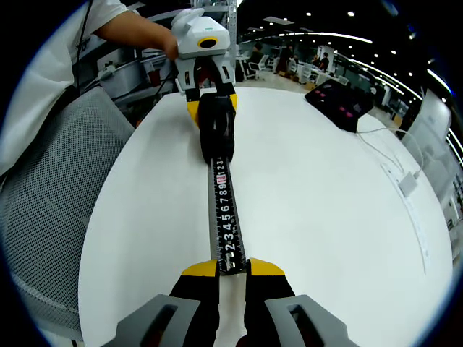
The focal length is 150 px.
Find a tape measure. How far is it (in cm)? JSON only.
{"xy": [228, 240], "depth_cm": 12.7}
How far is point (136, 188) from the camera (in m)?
0.183
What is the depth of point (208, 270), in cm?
8.4
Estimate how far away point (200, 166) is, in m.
0.212
